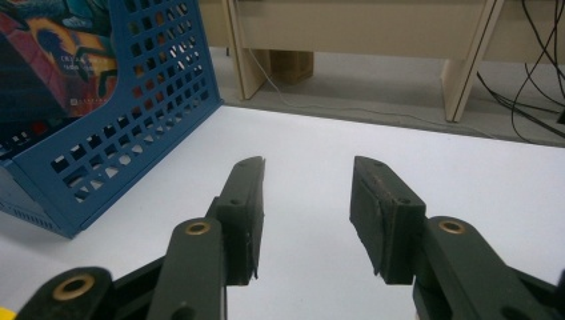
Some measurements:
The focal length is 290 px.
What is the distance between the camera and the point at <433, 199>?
26.9cm
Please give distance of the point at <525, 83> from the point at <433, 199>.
202.9cm
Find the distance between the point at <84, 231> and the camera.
26.7cm
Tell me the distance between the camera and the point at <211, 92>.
40.8cm
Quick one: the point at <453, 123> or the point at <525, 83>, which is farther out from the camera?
the point at <525, 83>
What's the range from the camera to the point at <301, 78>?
200.2cm
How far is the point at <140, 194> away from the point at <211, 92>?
17.5cm
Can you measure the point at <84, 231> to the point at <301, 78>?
187.5cm
